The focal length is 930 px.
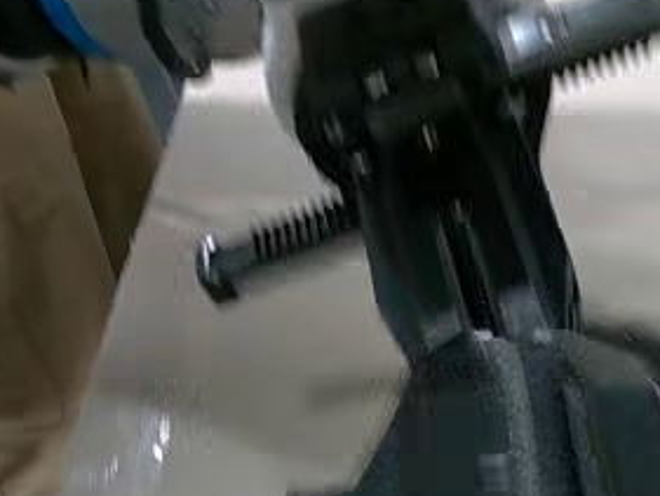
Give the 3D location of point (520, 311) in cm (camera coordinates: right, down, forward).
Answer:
(3.2, 1.1, 15.3)

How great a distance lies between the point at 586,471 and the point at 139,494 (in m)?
0.190

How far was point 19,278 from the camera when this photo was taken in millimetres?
721

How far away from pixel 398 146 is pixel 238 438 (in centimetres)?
10.4

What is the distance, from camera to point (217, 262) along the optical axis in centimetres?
18.6

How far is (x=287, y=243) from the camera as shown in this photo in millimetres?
186

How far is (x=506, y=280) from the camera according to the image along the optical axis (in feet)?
0.517

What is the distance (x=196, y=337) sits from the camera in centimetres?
27.8

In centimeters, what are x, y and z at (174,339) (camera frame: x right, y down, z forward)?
(-4.5, 2.7, 27.9)

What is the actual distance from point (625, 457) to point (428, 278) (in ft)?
0.308

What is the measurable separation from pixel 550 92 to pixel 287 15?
0.054 meters

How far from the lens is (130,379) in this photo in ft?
0.881

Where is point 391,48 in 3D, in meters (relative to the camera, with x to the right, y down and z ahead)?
(0.012, -0.038, 0.179)

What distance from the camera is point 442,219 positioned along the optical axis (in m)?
0.169

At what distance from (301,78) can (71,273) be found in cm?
60.2

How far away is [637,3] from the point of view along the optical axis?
164 mm

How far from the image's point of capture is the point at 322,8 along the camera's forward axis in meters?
0.180

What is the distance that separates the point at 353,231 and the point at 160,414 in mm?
100
